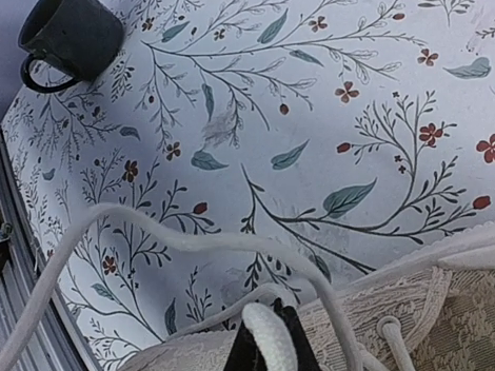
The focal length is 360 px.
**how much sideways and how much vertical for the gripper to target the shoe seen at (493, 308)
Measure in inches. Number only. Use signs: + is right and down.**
[+3.2, +0.6]

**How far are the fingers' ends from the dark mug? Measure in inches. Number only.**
12.7

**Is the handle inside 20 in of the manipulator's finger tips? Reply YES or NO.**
YES

